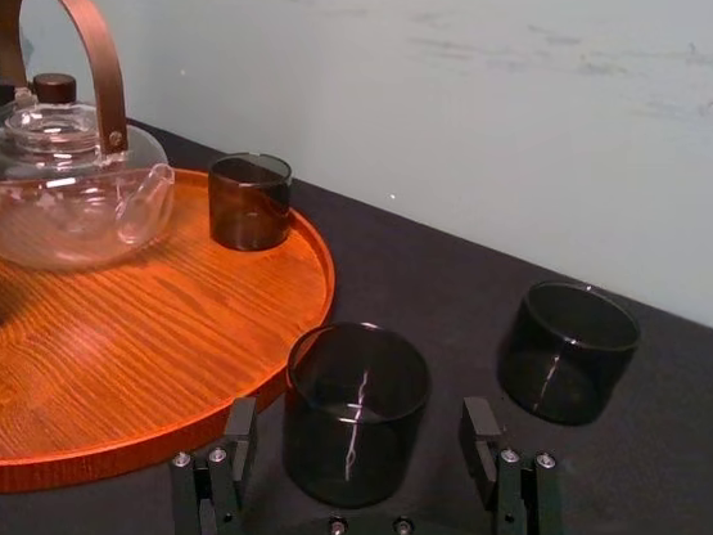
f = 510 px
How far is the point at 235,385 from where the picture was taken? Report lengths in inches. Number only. 11.2
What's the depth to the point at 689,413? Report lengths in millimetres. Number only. 318
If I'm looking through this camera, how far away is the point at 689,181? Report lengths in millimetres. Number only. 390
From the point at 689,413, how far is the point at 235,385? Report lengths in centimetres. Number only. 27.8
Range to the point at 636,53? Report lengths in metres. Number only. 0.374
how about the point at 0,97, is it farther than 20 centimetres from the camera Yep
